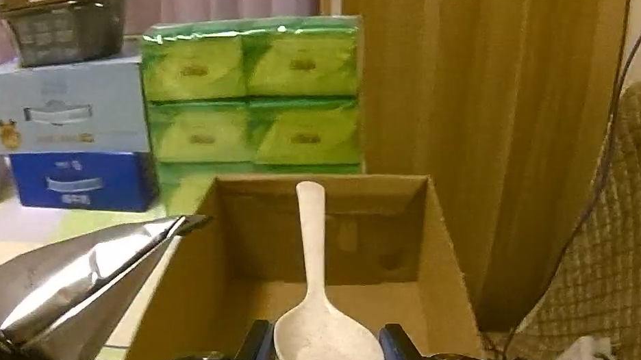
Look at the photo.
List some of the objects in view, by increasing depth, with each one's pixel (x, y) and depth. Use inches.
1. green tissue pack: [290, 56], 21.9 in
2. green tissue pack: [283, 131], 23.5 in
3. green tissue pack: [218, 131], 23.8 in
4. blue box: [112, 181], 26.1 in

